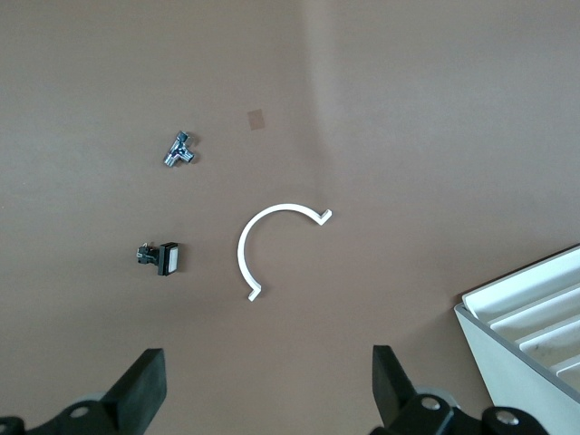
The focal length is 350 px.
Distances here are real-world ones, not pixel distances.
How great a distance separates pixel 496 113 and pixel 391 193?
21.6 cm

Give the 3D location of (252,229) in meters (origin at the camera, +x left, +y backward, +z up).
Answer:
(0.068, -0.590, -0.014)

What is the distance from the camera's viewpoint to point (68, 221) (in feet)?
1.914

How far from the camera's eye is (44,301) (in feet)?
1.966

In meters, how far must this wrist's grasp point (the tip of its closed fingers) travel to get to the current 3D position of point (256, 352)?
0.487

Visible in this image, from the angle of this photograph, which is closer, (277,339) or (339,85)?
(339,85)

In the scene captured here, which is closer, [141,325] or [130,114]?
[130,114]

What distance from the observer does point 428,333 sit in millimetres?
620

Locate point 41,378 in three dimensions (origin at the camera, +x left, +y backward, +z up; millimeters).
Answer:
(445, -615, -277)

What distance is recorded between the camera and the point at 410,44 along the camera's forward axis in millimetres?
560

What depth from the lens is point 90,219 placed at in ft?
1.916

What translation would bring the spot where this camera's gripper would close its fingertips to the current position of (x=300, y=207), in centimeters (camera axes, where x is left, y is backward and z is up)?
(-2.3, -41.8, 8.4)

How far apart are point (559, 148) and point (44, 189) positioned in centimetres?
86.1

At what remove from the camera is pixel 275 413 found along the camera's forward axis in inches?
24.88

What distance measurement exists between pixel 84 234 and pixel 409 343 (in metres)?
0.591

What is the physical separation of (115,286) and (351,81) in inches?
20.62

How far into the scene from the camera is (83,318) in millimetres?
604

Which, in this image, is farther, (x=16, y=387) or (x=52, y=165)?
(x=16, y=387)

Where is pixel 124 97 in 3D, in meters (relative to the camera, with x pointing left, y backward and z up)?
(0.271, -0.561, 0.200)

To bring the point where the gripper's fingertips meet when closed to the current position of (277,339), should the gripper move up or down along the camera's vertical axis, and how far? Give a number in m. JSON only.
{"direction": "down", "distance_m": 0.145}

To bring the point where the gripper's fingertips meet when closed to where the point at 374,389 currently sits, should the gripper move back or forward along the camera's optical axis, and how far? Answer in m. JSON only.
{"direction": "back", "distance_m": 0.019}

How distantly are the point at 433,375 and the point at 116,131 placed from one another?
0.690 meters

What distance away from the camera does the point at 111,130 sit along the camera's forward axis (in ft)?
1.860

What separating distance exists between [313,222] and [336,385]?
0.981ft

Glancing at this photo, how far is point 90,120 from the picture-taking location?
564mm
